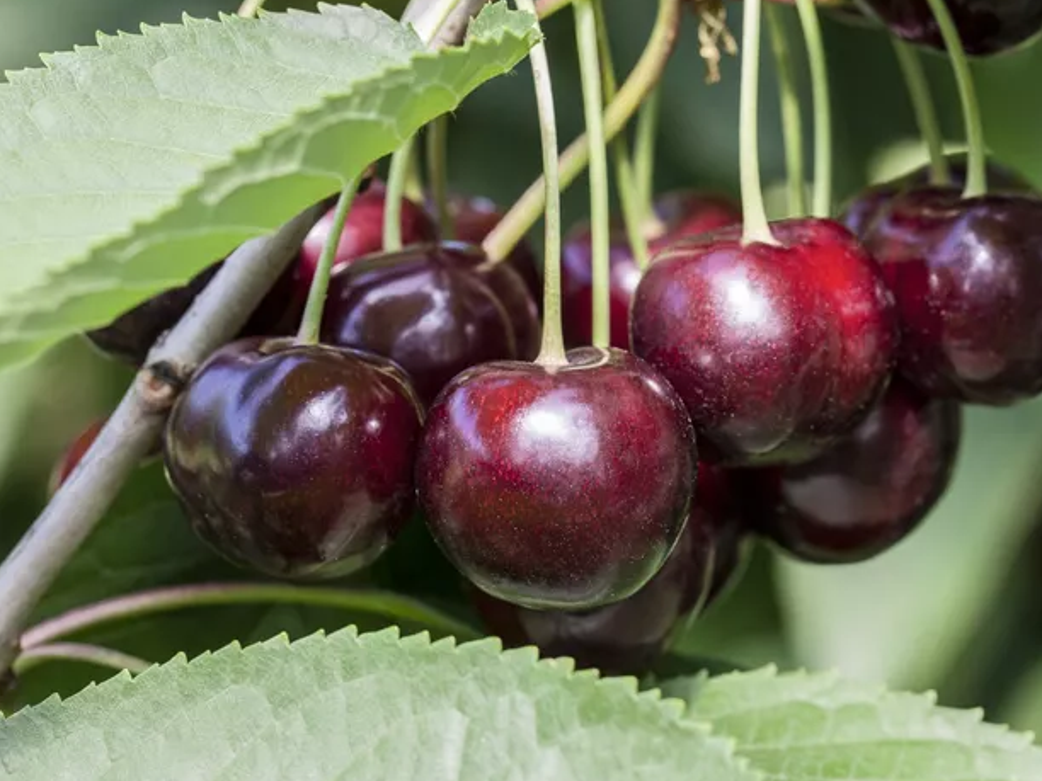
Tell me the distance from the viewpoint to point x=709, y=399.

221 millimetres

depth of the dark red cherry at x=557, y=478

209 millimetres

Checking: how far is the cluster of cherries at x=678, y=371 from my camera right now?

222 millimetres

